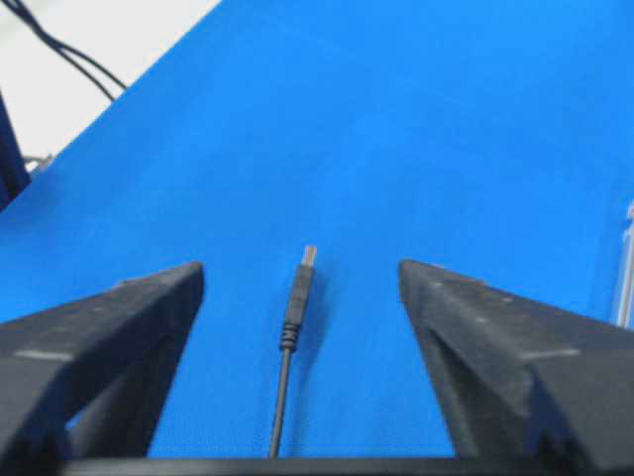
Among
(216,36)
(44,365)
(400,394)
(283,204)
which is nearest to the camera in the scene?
(44,365)

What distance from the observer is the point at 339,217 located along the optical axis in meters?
0.293

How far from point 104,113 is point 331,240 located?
12.2 centimetres

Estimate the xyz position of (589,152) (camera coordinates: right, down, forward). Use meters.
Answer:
(0.147, -0.050, 0.342)

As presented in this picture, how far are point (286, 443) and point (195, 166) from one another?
0.132m

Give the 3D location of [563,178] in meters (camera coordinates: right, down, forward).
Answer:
(0.128, -0.035, 0.328)

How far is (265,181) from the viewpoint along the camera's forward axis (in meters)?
0.296

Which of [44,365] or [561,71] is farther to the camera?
[561,71]

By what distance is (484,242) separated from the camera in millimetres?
299

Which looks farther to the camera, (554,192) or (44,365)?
(554,192)

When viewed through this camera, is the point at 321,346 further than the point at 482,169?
No

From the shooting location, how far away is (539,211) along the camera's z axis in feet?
1.030

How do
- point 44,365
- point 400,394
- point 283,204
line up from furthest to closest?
point 283,204
point 400,394
point 44,365

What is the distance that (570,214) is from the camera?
0.316m

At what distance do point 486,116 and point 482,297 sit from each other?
0.811 feet

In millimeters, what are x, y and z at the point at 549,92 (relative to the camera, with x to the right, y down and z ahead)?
(133, -87, 362)

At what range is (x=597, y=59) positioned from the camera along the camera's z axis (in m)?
0.384

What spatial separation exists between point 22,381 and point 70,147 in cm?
22.9

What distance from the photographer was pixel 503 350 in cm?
9.2

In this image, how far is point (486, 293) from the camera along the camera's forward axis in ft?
0.393

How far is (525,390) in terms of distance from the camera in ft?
0.281

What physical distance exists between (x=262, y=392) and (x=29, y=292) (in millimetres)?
98

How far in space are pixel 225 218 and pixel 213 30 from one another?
11.9 cm
